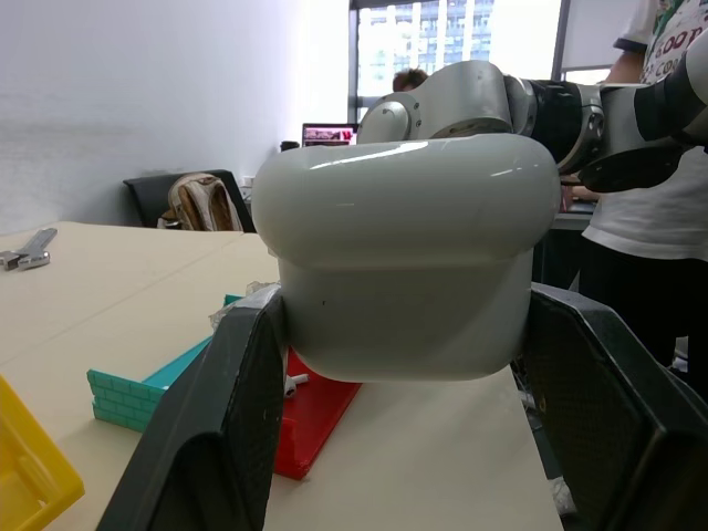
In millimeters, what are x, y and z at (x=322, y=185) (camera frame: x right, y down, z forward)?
(-5, -14, 75)

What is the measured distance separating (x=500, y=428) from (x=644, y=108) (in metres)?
0.232

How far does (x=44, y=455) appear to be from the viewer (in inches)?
7.66

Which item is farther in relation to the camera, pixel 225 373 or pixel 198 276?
pixel 198 276

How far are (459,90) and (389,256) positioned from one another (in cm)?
21.0

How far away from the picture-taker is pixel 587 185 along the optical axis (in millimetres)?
327

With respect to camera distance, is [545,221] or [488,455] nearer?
[545,221]

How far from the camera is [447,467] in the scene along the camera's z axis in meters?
0.254

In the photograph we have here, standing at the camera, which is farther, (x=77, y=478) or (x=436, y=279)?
(x=77, y=478)

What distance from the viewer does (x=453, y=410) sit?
1.008 ft

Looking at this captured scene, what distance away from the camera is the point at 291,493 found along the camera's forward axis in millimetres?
229

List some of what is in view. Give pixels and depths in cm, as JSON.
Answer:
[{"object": "white case", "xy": [403, 260], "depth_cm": 7.9}]

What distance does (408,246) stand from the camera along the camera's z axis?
0.076m

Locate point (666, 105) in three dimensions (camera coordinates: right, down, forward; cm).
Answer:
(19.9, -10.3, 27.3)

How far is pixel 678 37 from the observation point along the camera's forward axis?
0.679 meters

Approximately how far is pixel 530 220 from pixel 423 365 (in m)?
0.036

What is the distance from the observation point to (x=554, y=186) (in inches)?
2.92
